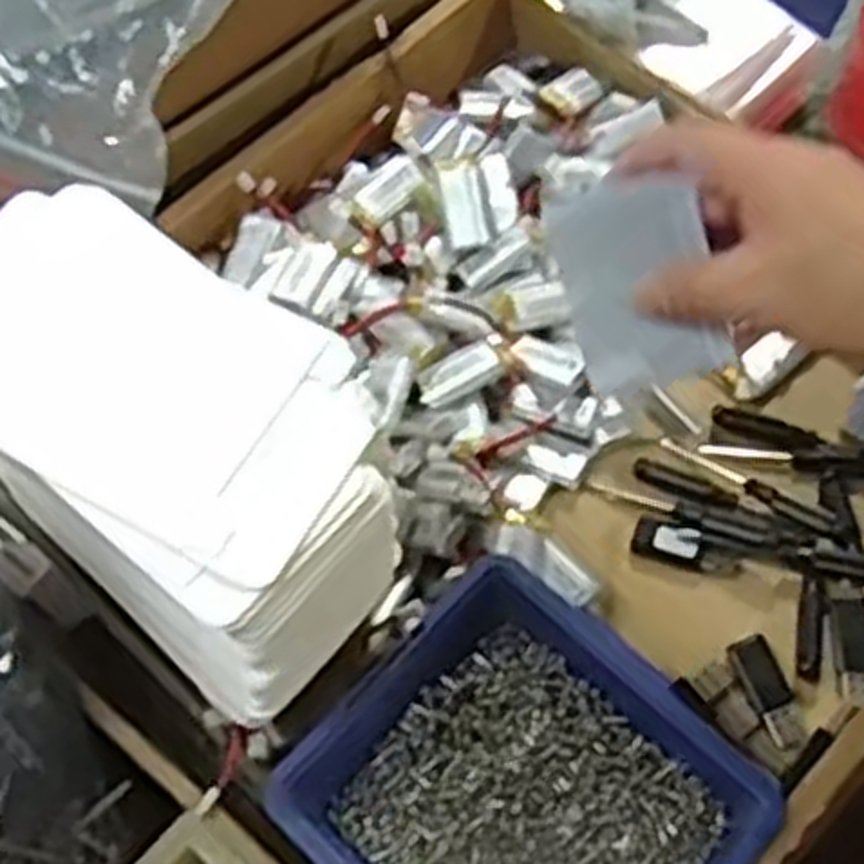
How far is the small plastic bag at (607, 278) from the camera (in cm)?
45.6
